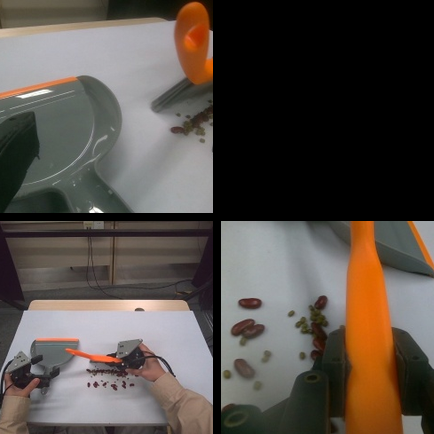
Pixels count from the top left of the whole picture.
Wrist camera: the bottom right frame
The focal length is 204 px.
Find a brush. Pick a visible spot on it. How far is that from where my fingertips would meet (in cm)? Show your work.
Where the fingertips would meet: pixel (365, 348), depth ≈ 11.2 cm
Brush: pixel (368, 357), depth ≈ 8.3 cm
Forward = object depth - fingertip depth = 8.3 - 11.2 = -2.9 cm
Right of the fingertips ≈ -0.1 cm
Down from the fingertips ≈ 0.1 cm
Straight-line distance = √(forward² + right² + down²) = √((-2.9)² + (-0.1)² + 0.1²) = 2.9 cm
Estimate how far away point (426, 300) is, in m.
0.216
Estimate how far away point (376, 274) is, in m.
0.102
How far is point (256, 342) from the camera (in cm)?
14.5
